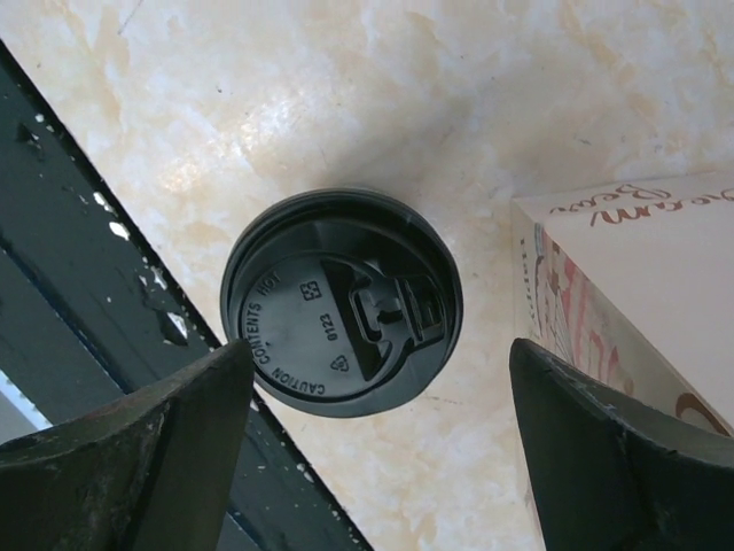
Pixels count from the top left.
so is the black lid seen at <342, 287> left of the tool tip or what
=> Yes.
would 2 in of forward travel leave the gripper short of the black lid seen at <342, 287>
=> No.
